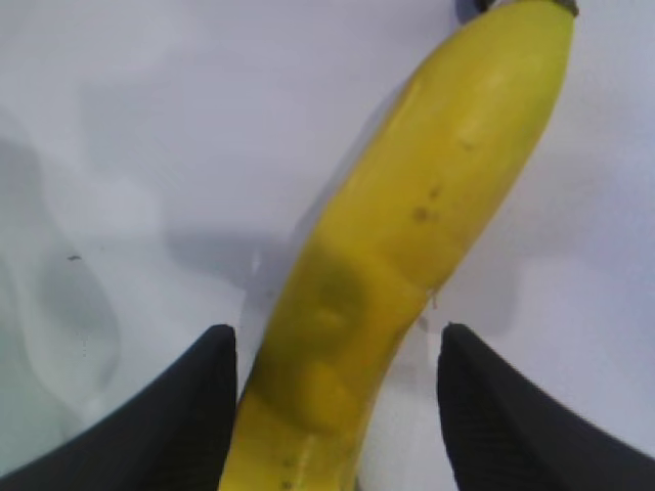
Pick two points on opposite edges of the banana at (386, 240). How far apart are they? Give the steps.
True size ≈ 3.1 cm
Edge pixels: (325, 208), (450, 274)
Apparent size = √((450 − 325)² + (274 − 208)²) = 141 px
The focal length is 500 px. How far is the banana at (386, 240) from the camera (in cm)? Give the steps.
Depth = focal length × true size ÷ apparent size = 500 × 3.1 ÷ 141 = 11.0 cm
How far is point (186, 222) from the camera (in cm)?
15.9
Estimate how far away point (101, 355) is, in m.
0.174
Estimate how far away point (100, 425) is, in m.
0.078
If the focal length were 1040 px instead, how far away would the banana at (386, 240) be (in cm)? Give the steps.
Depth = focal length × true size ÷ apparent size = 1040 × 3.1 ÷ 141 = 22.9 cm
